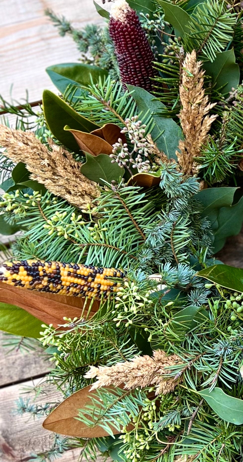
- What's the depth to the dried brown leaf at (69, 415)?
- 51.0 centimetres.
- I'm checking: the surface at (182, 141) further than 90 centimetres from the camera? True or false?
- False.
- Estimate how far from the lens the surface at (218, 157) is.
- 52.5 centimetres.
